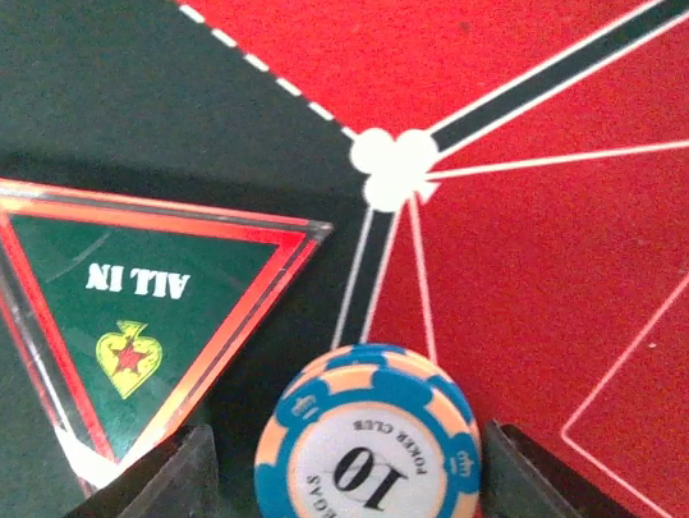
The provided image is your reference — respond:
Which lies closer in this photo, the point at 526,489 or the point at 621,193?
the point at 526,489

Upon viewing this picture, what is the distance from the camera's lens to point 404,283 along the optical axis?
0.10 meters

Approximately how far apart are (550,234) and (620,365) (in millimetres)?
28

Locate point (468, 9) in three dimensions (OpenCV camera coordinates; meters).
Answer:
(0.023, -0.046, 0.093)

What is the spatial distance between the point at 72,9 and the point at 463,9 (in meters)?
0.07

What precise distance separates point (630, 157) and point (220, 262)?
7.9 centimetres

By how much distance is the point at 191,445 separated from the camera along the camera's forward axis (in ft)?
0.27

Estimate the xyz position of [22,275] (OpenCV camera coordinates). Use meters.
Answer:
(-0.063, 0.003, 0.096)

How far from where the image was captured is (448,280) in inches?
3.74

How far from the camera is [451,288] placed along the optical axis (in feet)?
0.31

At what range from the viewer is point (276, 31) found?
0.10 metres

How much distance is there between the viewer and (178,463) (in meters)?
0.07

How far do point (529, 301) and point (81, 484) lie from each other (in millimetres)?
96

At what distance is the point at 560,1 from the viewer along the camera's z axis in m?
0.09

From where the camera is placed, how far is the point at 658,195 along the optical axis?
0.305ft

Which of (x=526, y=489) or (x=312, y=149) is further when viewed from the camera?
(x=312, y=149)

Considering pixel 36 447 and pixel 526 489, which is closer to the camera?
pixel 526 489
